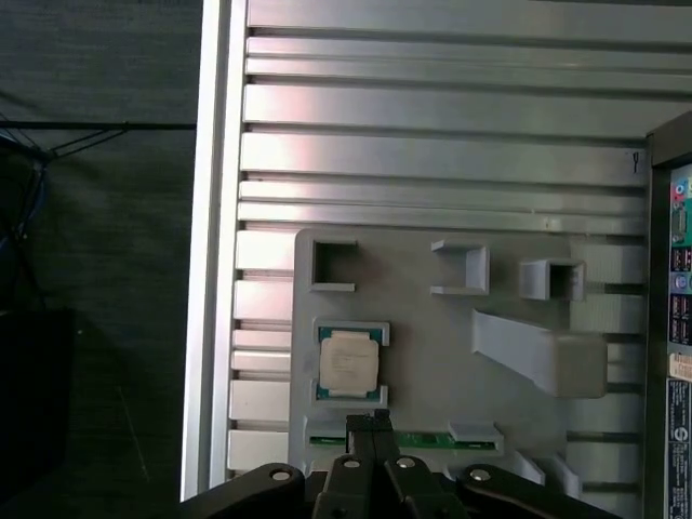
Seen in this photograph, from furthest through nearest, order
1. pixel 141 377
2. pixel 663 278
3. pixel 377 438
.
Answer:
pixel 141 377, pixel 663 278, pixel 377 438

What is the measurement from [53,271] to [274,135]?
3.745ft

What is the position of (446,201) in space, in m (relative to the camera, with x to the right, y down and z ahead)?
(0.082, -0.050, 0.345)

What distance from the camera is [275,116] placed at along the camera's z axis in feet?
1.139

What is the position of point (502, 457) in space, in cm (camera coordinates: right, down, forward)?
(12.3, 15.0, 33.0)

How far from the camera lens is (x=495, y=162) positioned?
34.5 cm

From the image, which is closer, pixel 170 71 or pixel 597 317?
pixel 597 317

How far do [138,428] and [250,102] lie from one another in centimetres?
112.3

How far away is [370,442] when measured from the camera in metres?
0.134

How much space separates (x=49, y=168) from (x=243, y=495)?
141.3cm

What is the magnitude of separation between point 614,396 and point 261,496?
344 millimetres

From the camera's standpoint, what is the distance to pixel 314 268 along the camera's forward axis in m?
0.300

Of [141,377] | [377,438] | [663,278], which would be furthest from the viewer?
[141,377]

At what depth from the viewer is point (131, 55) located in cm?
122.8

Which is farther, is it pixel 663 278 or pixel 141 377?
pixel 141 377

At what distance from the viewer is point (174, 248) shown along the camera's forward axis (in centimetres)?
119.5

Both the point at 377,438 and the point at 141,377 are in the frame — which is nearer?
the point at 377,438

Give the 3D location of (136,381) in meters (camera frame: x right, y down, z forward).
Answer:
(-0.572, 0.323, 1.177)

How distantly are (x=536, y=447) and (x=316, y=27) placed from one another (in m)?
0.380

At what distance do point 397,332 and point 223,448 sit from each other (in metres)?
0.166

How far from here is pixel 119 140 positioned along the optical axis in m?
1.209

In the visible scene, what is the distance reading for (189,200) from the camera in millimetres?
1200

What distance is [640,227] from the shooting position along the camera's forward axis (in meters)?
0.344
